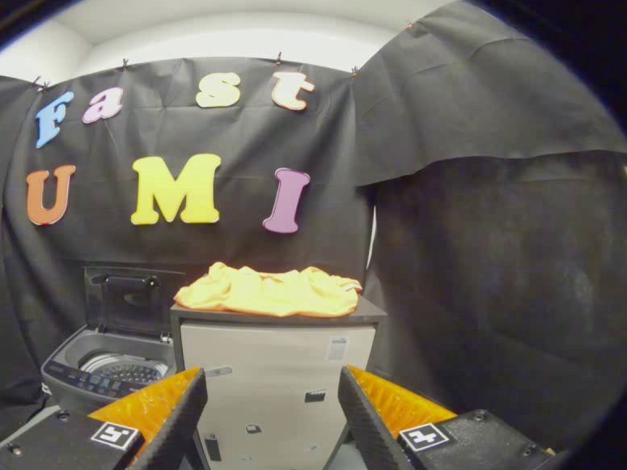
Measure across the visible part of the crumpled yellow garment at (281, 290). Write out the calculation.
True span ≈ 34.3 cm
Edges: (183, 287), (359, 294)
Apparent span = √((359 - 183)² + (294 - 287)²) = 176 px
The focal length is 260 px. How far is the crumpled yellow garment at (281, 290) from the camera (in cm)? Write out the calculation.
Depth = focal length × true span / apparent span = 260 × 34.3 / 176 = 50.7 cm
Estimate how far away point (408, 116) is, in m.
0.563
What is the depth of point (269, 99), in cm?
87.4
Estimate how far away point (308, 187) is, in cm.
99.3
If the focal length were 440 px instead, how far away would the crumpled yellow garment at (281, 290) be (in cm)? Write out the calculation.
Depth = focal length × true span / apparent span = 440 × 34.3 / 176 = 85.7 cm
